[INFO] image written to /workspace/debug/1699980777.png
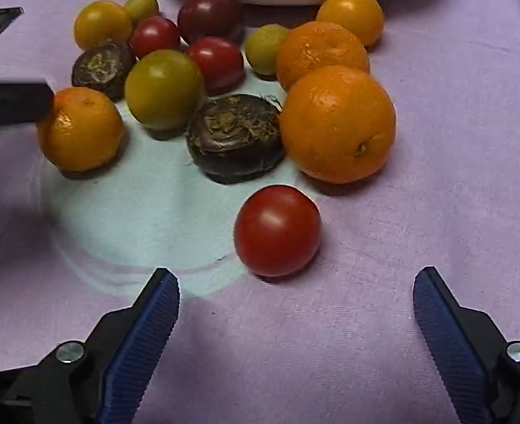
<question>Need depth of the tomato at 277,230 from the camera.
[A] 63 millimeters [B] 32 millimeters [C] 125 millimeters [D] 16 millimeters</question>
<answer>[C] 125 millimeters</answer>
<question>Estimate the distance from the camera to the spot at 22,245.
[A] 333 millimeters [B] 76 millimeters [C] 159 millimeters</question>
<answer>[C] 159 millimeters</answer>
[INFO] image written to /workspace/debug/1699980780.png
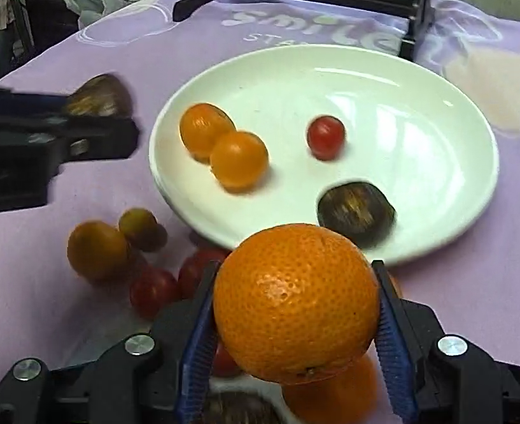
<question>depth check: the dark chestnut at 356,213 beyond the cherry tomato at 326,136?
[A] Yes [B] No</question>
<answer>[B] No</answer>
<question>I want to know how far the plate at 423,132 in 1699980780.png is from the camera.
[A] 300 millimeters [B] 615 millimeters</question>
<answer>[A] 300 millimeters</answer>
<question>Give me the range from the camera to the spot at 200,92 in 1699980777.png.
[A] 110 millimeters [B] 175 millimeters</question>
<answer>[B] 175 millimeters</answer>
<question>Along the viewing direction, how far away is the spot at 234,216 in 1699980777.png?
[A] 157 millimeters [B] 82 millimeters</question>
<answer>[A] 157 millimeters</answer>
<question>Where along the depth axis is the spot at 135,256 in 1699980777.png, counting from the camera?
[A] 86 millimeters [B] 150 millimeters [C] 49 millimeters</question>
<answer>[B] 150 millimeters</answer>
